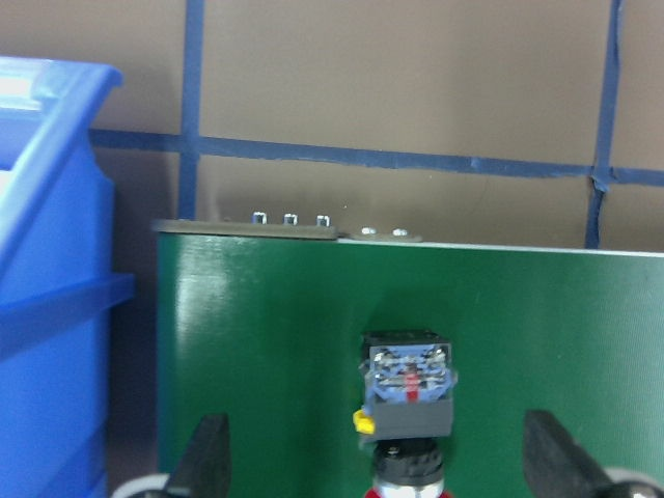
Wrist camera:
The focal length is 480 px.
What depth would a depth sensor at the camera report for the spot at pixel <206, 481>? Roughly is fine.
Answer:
12 cm
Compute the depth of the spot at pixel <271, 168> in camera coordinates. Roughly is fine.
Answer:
29 cm
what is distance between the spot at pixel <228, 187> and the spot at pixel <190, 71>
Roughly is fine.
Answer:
7 cm
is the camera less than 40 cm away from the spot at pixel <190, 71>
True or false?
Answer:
true
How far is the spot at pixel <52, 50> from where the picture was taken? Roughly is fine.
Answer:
28 cm
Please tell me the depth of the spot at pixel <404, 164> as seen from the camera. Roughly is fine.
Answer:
30 cm
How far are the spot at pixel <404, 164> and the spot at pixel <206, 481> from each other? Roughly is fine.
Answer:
22 cm
